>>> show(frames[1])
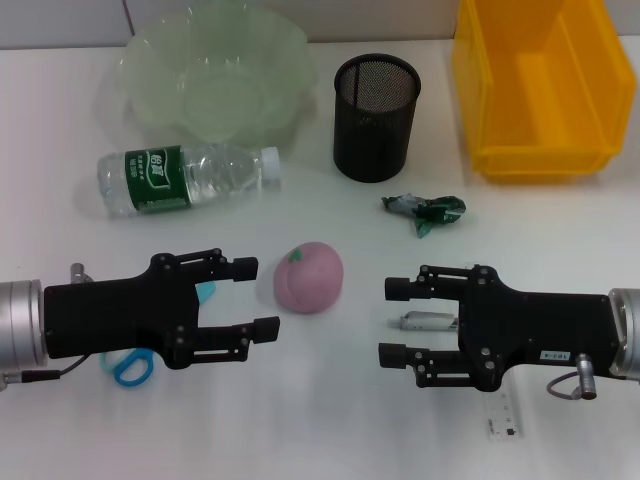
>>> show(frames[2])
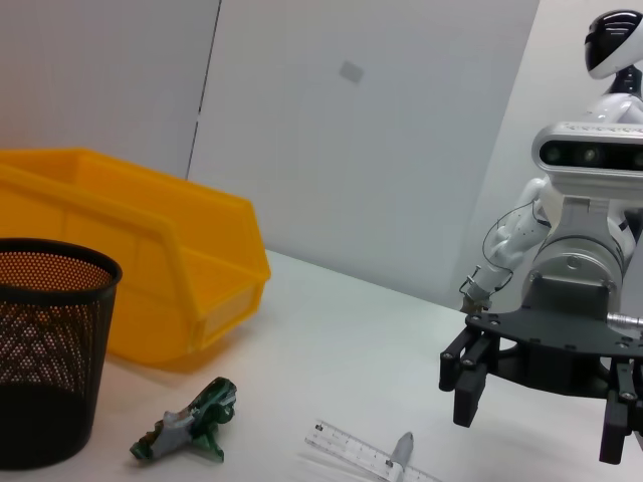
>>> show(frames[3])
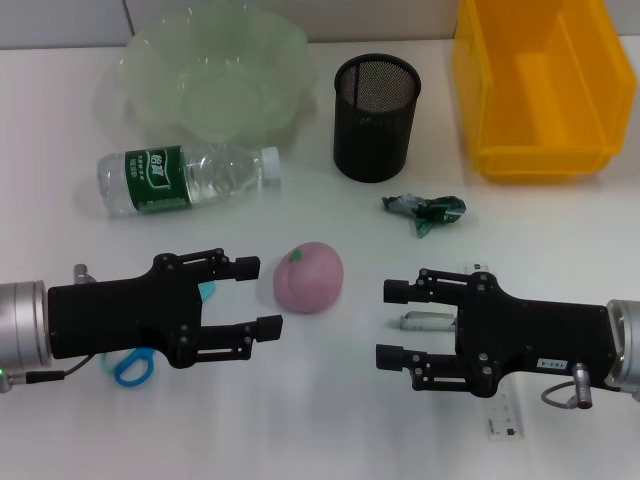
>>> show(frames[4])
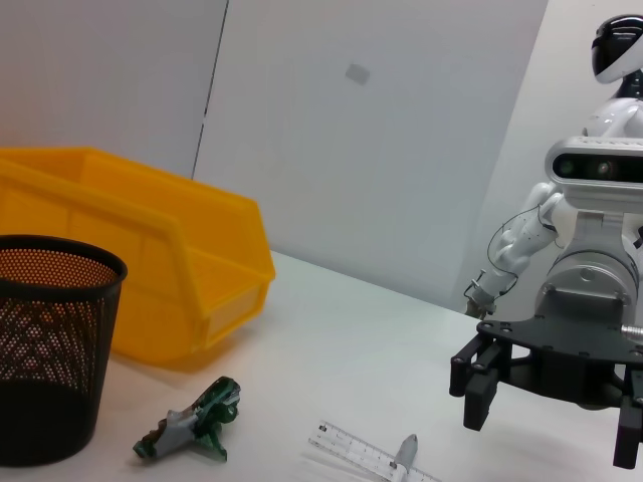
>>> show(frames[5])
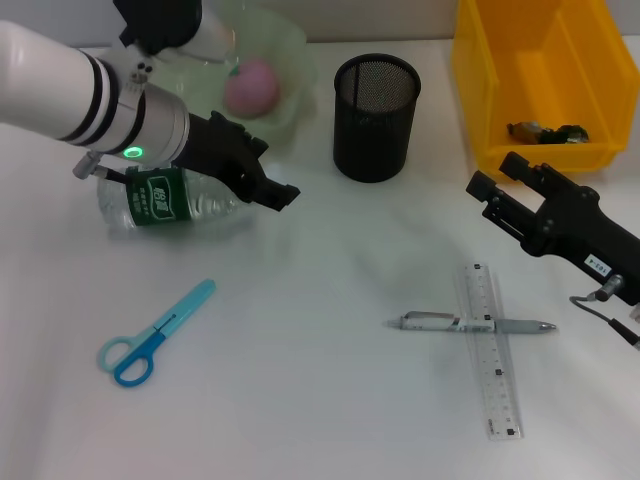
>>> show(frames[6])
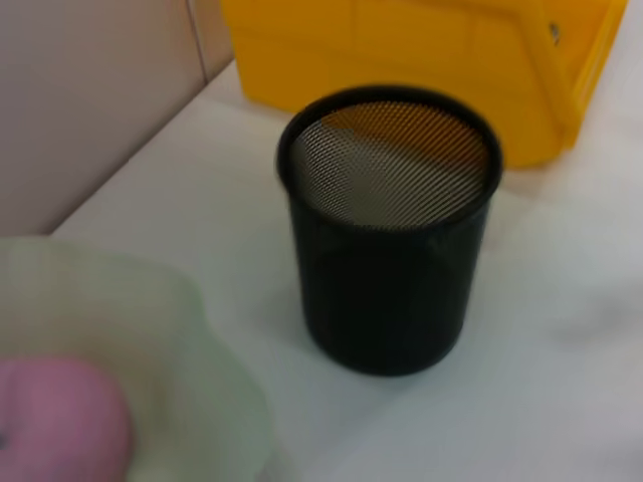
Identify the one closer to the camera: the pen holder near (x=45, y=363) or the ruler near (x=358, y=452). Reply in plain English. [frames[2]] Going with the pen holder.
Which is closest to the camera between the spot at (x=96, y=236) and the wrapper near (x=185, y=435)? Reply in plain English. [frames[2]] The wrapper near (x=185, y=435) is closer to the camera.
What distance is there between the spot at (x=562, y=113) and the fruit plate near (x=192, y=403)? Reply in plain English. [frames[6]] About 22.2 cm, straight-line.
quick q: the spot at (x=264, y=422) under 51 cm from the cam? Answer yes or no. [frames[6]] Yes.
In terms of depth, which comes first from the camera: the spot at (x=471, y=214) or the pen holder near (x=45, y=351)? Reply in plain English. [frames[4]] That would be the pen holder near (x=45, y=351).
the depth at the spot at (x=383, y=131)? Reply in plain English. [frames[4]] Approximately 83.5 cm.
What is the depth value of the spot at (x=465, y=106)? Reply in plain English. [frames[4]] The camera is 80.5 cm from the spot at (x=465, y=106).
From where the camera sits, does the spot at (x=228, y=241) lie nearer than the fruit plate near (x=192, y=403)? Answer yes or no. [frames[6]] No.
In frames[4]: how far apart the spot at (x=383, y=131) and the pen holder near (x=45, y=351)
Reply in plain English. ~60.4 cm
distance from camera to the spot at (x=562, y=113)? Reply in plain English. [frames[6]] Around 30.6 cm.
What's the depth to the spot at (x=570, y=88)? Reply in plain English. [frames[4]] Estimated at 241.3 cm.
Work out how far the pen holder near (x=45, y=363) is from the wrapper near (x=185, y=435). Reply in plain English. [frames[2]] Roughly 9.9 cm in a straight line.
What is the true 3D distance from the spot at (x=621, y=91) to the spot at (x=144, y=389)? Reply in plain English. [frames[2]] approx 198.8 cm
